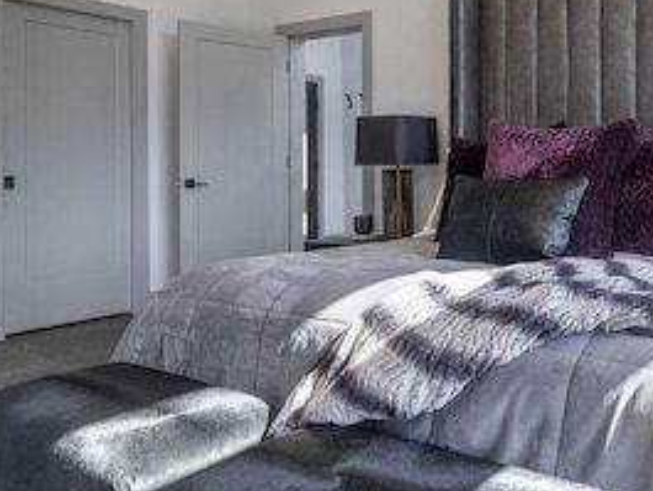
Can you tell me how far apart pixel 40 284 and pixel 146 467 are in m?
3.56

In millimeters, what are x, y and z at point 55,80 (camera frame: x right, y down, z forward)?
(-1614, -1055, 4847)

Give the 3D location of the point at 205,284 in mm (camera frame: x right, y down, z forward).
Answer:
(-336, 110, 2302)

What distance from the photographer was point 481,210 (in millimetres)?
2539

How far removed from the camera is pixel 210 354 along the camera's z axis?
215 centimetres

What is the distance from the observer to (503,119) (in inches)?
144

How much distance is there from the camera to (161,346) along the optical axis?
2310 millimetres

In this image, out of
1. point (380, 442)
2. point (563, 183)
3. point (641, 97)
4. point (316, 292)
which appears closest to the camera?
point (380, 442)

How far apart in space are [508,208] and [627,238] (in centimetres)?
46

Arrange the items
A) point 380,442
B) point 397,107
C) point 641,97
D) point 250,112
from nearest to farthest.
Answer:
point 380,442 → point 641,97 → point 397,107 → point 250,112

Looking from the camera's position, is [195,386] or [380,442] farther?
[195,386]

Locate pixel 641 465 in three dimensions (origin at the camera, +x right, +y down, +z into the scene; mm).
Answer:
(569, 400, 1211)

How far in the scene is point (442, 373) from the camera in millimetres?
1473

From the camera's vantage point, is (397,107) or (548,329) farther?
(397,107)

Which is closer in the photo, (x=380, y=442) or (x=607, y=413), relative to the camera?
(x=607, y=413)

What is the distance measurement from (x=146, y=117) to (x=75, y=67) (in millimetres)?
518

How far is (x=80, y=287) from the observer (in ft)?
16.7

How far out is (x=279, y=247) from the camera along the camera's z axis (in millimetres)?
5635

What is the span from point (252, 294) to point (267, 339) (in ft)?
0.59

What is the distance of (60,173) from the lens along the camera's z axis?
16.2 ft

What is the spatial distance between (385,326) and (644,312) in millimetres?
596

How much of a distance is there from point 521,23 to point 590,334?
2.58 m

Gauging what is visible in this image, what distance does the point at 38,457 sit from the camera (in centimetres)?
180
